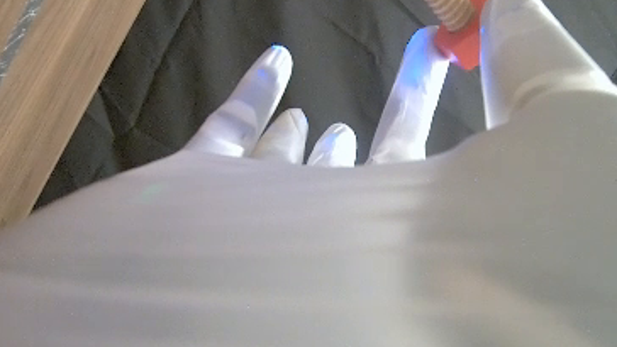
* **depth to the screw:** 12 centimeters
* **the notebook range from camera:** no notebook in view
